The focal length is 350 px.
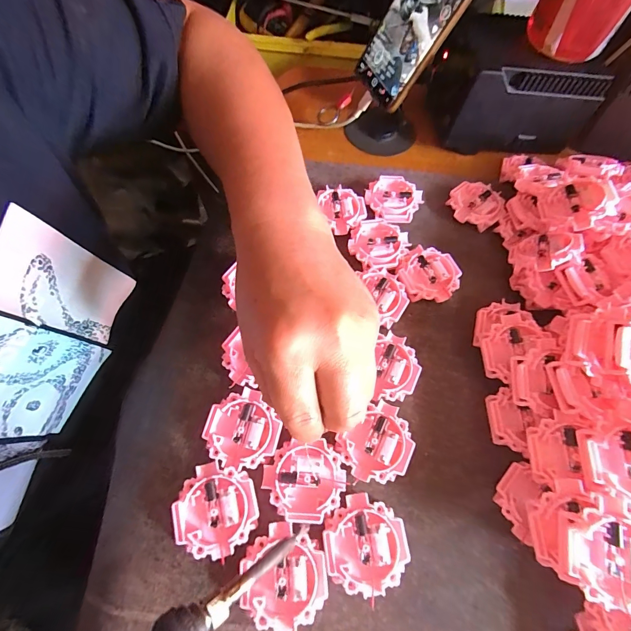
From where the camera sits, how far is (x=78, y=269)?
0.869 ft

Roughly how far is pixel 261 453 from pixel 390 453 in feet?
0.295

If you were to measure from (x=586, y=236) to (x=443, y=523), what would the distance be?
0.263 m

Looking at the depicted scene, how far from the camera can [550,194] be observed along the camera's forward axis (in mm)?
315

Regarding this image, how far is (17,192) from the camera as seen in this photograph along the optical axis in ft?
0.688

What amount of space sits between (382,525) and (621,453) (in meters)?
0.154

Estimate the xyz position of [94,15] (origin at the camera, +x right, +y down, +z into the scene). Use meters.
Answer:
(-0.134, -0.181, 0.213)

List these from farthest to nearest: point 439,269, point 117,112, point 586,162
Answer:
point 586,162
point 439,269
point 117,112

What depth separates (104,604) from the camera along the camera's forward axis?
0.223 m

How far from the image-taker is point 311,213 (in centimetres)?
21.8

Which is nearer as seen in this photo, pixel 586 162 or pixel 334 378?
pixel 334 378

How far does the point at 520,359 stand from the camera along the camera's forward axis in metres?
0.257

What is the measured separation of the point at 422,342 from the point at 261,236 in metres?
0.169

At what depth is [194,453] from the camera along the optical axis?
256 mm

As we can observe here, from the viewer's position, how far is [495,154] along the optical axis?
40.2 centimetres

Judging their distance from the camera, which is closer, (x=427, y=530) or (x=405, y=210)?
(x=427, y=530)

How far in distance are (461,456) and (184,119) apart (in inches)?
13.30

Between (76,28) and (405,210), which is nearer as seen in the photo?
(76,28)

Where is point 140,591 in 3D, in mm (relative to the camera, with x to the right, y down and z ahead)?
(-110, 173, 221)

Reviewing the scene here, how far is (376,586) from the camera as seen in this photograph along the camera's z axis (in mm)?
219

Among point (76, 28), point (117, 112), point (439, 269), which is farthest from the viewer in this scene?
point (439, 269)

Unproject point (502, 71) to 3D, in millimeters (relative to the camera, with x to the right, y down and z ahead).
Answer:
(173, -226, 328)

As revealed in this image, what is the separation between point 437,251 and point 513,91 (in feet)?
0.585
